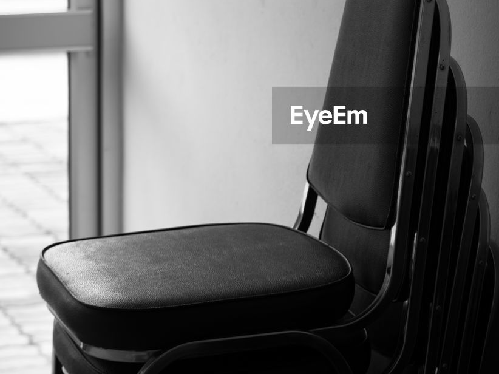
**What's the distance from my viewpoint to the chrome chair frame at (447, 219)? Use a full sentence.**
The chrome chair frame at (447, 219) has a depth from the camera of 210.2 centimeters.

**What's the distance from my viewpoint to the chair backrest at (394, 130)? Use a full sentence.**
The chair backrest at (394, 130) has a depth from the camera of 208.9 centimeters.

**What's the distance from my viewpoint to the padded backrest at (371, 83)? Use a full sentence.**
The padded backrest at (371, 83) has a depth from the camera of 214.8 centimeters.

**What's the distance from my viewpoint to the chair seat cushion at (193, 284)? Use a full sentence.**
The chair seat cushion at (193, 284) has a depth from the camera of 202.1 centimeters.

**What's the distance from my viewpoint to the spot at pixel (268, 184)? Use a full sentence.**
The spot at pixel (268, 184) has a depth from the camera of 284.9 centimeters.

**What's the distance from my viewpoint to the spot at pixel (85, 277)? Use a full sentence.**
The spot at pixel (85, 277) has a depth from the camera of 204.7 centimeters.

